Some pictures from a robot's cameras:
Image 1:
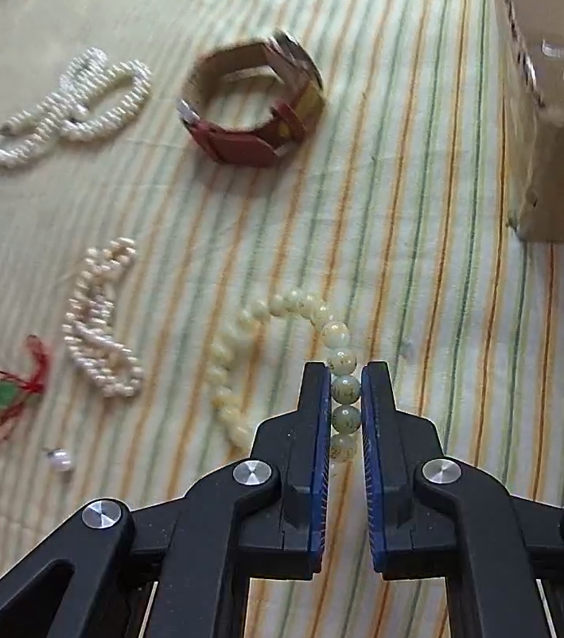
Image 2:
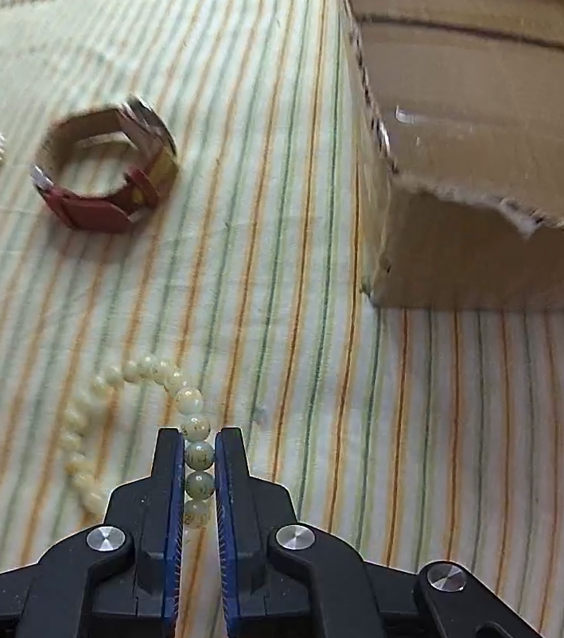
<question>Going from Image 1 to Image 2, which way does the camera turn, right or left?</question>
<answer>right</answer>
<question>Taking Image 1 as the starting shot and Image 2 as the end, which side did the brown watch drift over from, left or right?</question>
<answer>right</answer>
